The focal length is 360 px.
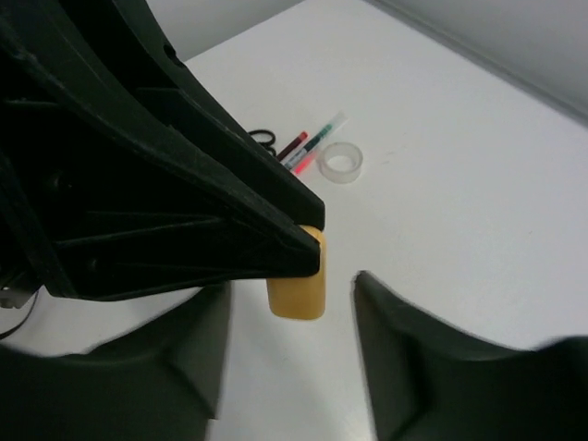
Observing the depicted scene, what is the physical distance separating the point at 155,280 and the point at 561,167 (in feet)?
1.601

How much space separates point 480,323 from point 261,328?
0.213 m

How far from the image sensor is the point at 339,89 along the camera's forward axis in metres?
0.523

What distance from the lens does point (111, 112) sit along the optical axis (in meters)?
0.088

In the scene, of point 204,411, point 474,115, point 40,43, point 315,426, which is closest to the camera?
point 40,43

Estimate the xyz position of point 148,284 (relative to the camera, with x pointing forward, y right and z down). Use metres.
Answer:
(0.120, -0.048, 0.021)

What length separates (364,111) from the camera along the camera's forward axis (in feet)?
1.630

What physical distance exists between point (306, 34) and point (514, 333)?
51.9 cm

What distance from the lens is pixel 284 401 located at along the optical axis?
0.323 m

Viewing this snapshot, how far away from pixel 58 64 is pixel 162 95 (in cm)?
4.2

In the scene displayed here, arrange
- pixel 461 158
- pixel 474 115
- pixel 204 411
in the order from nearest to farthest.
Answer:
pixel 204 411
pixel 461 158
pixel 474 115

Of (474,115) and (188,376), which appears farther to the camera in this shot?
(474,115)

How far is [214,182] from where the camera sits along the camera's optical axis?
4.07 inches

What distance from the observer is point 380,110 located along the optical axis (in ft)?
1.627

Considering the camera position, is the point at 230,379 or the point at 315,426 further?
the point at 230,379

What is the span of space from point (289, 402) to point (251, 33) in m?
0.555

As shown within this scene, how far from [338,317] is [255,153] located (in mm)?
262

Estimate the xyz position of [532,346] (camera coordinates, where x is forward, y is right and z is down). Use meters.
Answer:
(0.331, 0.222, 0.117)

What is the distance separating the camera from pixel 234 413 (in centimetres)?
32.1

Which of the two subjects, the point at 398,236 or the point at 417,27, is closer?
the point at 398,236

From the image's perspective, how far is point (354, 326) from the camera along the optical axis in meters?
0.353

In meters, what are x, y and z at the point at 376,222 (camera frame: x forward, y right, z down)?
(0.410, 0.093, 0.002)

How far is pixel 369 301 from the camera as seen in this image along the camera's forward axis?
0.388 ft
